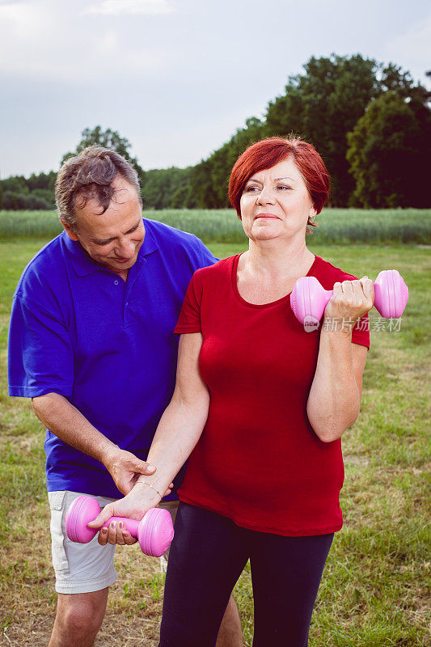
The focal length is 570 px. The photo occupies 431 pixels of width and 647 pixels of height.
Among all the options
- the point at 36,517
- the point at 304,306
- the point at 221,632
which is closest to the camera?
the point at 304,306

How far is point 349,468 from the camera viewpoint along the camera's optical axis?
438 centimetres

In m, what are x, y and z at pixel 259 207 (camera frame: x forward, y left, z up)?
(1.85, -0.14, 0.38)

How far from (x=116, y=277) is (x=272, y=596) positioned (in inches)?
48.5

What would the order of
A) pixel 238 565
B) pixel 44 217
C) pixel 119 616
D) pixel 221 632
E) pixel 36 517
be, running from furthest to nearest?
pixel 44 217 > pixel 36 517 > pixel 119 616 > pixel 221 632 > pixel 238 565

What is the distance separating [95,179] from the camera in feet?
6.49

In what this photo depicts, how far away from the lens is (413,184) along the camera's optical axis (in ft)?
152

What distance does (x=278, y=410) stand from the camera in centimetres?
178

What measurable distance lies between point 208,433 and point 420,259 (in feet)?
48.8

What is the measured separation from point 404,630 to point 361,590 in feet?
1.06

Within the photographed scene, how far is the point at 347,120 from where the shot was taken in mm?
58000

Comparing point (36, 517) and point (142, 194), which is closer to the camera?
point (142, 194)

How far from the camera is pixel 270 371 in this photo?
1761 mm

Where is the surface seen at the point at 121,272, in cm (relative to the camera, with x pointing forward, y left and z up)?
(218, 36, 20)

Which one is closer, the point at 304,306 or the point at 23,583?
the point at 304,306

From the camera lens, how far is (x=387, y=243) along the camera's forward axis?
65.2 ft

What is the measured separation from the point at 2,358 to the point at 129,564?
4.49 metres

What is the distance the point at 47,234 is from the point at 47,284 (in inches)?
804

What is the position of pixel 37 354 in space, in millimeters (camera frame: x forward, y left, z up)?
(2084, 649, -114)

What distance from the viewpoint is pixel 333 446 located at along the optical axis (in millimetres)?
1833

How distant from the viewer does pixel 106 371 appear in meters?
2.13

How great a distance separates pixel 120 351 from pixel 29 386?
356mm
